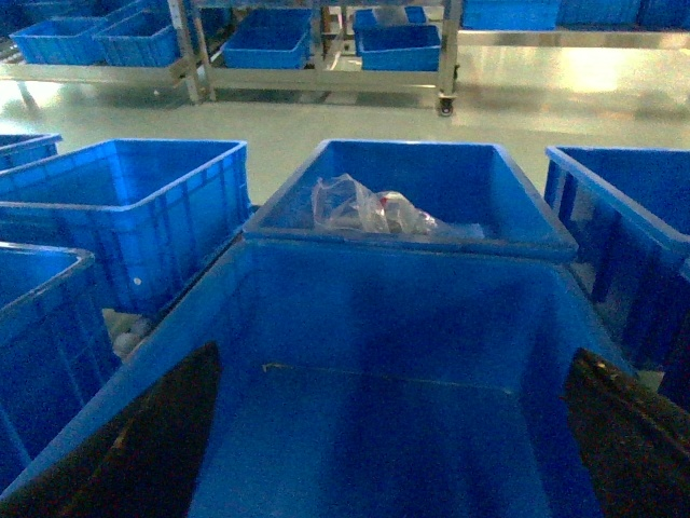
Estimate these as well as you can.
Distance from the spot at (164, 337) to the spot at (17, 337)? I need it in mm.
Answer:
Straight line: 142 millimeters.
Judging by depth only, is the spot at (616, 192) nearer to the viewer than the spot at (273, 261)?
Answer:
No
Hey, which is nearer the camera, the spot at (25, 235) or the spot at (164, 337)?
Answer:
the spot at (164, 337)
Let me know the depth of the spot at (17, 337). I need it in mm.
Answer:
I'd estimate 352 millimeters.
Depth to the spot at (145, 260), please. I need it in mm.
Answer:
I'd say 583 millimeters.
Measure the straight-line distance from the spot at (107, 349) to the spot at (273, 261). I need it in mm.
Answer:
Close to 203 millimeters.
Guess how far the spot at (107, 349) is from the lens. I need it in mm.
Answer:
Maybe 462 millimeters.
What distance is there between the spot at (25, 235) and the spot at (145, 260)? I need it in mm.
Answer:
158 millimeters or so.
